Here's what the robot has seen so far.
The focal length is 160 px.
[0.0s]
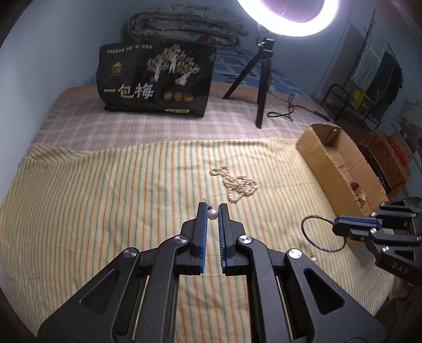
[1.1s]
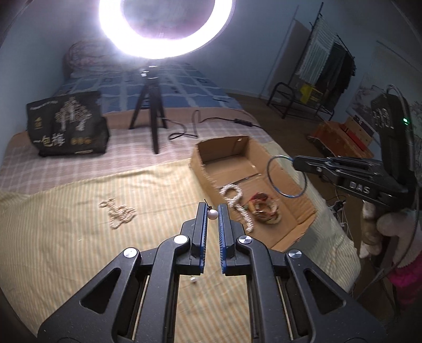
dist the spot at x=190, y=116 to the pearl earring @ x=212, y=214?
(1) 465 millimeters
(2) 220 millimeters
(1)

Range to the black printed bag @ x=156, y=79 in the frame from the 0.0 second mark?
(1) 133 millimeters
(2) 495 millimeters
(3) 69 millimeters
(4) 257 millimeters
(4)

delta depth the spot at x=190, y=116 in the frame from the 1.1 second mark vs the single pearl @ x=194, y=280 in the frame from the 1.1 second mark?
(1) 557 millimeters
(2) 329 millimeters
(2)

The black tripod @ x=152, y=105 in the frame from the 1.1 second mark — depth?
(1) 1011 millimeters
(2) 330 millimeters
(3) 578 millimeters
(2)

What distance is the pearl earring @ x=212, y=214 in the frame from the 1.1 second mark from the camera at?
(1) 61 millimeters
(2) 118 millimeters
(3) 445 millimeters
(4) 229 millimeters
(2)

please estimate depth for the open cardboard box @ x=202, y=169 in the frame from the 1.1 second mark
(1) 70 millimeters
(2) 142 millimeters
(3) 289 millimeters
(3)

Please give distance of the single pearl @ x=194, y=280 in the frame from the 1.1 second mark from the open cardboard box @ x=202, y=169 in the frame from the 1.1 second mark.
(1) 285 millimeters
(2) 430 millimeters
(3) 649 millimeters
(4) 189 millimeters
(4)

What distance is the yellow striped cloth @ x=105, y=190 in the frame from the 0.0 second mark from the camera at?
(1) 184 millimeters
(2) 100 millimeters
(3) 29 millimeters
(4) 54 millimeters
(1)

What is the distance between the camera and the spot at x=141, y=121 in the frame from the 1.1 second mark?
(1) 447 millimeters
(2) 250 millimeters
(1)

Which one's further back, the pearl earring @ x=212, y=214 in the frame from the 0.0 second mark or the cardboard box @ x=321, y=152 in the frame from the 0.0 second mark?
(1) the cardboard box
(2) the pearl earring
(1)

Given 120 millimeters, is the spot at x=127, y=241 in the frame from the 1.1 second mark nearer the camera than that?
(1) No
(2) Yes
(1)

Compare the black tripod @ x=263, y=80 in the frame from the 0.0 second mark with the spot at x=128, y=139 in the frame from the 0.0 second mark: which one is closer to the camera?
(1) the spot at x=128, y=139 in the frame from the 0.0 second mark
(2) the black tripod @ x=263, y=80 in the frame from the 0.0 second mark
(1)

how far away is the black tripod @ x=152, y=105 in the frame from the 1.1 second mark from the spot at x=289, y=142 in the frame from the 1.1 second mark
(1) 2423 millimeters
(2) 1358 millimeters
(2)

